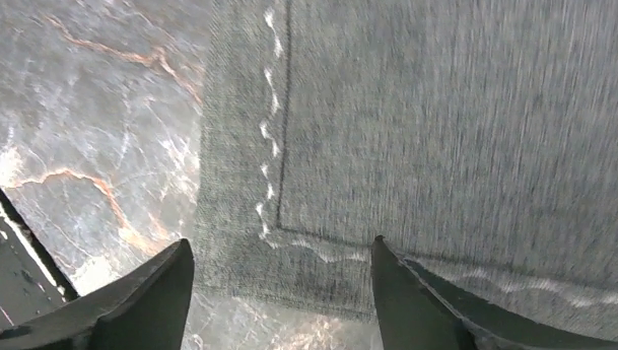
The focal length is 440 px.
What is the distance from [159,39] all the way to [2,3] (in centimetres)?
8.7

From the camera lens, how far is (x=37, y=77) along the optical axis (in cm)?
20.4

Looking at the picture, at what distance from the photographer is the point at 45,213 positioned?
0.209m

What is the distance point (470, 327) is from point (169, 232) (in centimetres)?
14.8

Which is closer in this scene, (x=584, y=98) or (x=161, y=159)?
(x=584, y=98)

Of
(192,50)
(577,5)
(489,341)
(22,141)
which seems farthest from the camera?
(22,141)

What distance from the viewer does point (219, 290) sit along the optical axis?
0.627ft

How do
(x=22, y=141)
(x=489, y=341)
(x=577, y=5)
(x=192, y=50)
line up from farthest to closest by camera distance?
(x=22, y=141) → (x=192, y=50) → (x=577, y=5) → (x=489, y=341)

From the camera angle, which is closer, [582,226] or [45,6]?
[582,226]

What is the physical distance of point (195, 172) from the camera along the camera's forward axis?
19.0cm

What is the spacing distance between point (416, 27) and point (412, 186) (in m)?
0.059

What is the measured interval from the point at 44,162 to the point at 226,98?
100 mm

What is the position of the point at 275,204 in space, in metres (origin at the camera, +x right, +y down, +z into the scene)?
(-0.014, 0.012, 0.183)

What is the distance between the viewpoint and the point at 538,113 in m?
0.160

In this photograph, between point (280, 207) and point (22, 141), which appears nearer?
point (280, 207)

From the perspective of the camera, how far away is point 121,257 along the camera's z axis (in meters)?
0.201

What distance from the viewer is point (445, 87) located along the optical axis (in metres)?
0.166

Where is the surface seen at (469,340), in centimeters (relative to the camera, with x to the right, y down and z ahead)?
(2.6, 2.7, 7.2)

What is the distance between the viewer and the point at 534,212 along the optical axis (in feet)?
0.531

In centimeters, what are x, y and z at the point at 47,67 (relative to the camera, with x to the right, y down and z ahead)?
(-12.4, -5.1, 20.3)

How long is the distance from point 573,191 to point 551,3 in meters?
0.065

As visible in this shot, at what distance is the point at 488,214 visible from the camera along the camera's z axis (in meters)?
0.165

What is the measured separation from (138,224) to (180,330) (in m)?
0.085
